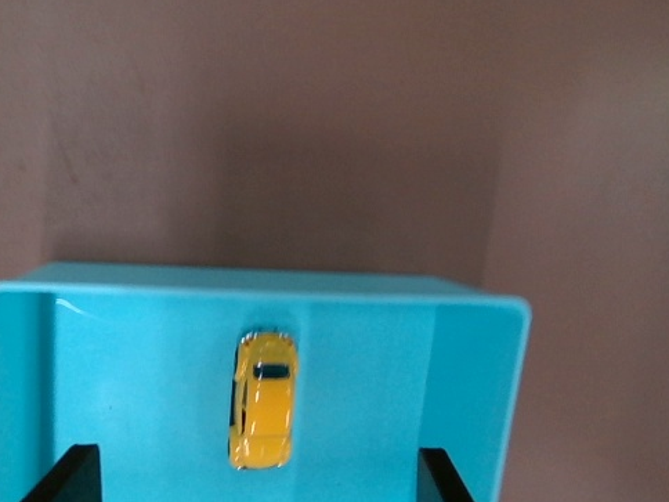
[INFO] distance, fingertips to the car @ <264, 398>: 20.8 centimetres
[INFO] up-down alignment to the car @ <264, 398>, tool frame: 5.5 centimetres down
